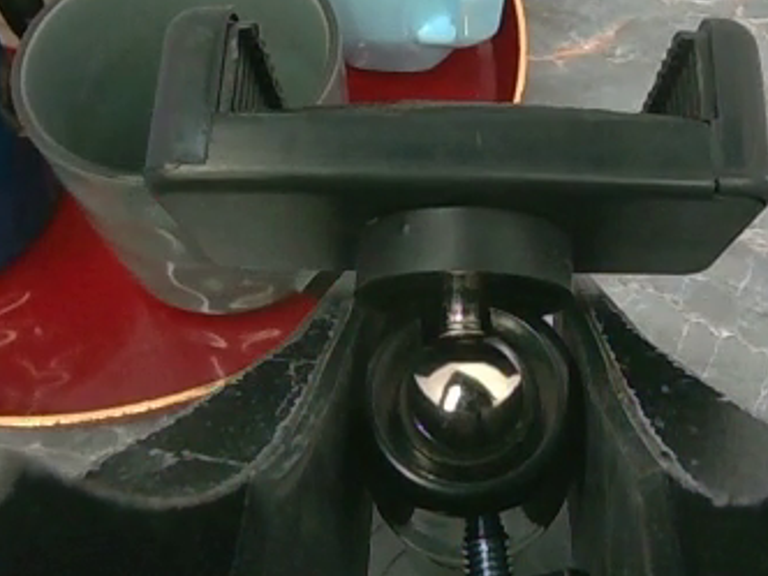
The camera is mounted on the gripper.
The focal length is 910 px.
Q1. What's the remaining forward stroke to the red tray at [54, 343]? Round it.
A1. 0.07 m

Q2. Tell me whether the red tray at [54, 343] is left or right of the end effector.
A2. Left

